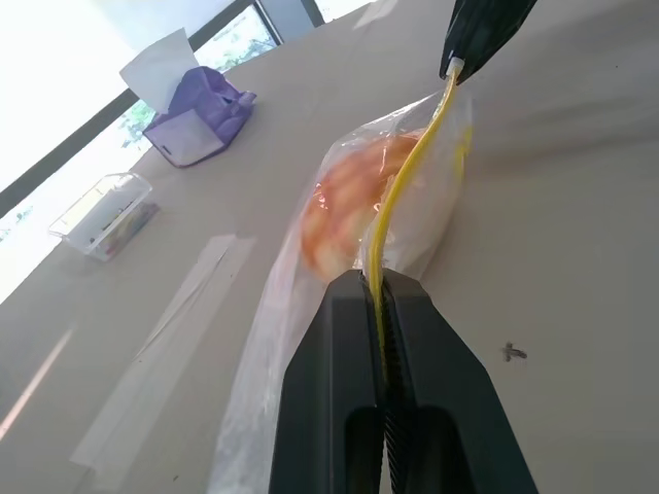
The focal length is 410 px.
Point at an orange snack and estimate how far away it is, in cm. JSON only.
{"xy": [342, 208], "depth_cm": 19.5}
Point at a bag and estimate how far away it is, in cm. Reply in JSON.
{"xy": [323, 246], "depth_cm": 19.4}
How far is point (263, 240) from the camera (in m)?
0.297
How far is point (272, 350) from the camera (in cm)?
21.2
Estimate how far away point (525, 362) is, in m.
0.143
